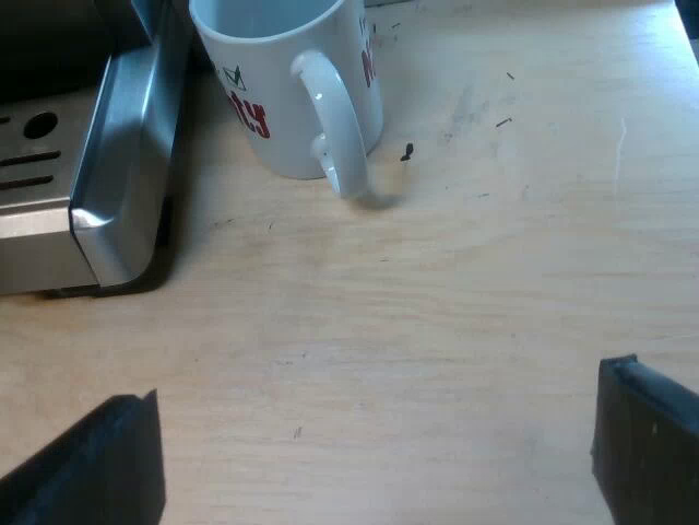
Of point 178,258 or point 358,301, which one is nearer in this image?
point 358,301

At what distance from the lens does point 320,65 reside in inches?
11.72

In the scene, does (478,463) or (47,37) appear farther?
(47,37)

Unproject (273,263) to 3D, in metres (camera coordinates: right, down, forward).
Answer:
(-0.045, -0.006, 0.348)

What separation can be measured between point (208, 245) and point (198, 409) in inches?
3.73

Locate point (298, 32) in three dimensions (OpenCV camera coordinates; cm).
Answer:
(-2.6, -10.6, 29.2)

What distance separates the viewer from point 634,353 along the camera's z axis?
288 millimetres

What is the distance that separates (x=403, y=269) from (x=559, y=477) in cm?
12.1

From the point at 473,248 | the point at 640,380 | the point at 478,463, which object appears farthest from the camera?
the point at 473,248

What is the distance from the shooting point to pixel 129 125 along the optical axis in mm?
345

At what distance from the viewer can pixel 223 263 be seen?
354mm

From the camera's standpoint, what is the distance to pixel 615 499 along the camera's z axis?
0.10 metres

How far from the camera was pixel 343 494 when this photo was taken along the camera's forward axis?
0.906 feet

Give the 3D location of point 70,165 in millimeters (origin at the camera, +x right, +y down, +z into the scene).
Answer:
(-141, -53, 328)

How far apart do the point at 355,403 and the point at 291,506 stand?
0.05m

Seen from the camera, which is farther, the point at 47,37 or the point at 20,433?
the point at 47,37

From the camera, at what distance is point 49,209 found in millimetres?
315

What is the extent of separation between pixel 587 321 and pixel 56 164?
0.26 metres

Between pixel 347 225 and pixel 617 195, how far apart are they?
0.14 metres

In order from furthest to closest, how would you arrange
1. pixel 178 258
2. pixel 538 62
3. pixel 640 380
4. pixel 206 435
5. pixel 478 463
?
pixel 538 62
pixel 178 258
pixel 206 435
pixel 478 463
pixel 640 380

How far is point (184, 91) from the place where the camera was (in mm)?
435

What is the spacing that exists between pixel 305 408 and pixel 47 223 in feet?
0.49

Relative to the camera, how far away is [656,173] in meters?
0.34
